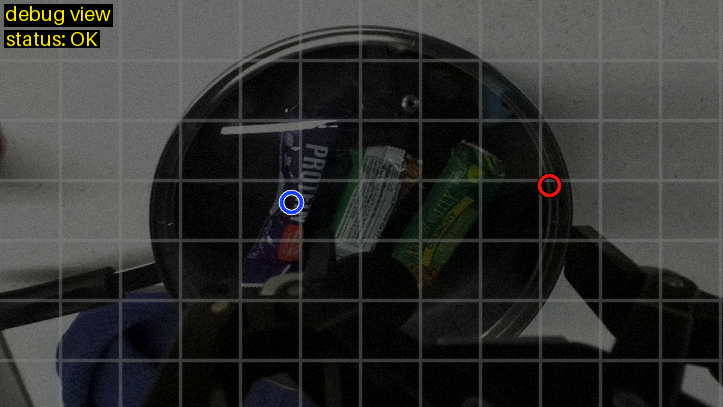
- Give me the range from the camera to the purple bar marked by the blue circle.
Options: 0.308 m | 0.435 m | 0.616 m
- 0.308 m
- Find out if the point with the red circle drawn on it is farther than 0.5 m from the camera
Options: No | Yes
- No
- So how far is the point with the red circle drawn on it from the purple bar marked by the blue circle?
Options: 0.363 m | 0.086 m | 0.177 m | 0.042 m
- 0.177 m
